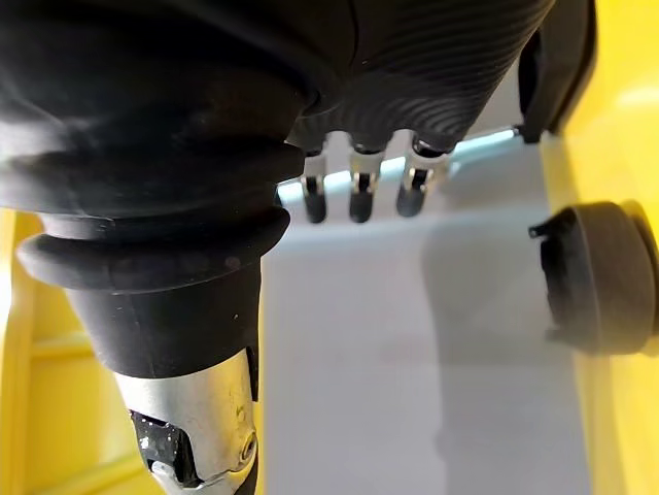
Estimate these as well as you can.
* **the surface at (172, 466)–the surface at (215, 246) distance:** 6.0 centimeters
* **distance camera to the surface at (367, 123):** 9.1 centimeters
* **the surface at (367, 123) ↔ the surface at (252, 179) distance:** 4.8 centimeters
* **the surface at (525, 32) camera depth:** 6.4 centimeters
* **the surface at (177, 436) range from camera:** 7.9 centimeters
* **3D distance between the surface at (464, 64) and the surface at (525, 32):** 1.3 centimeters
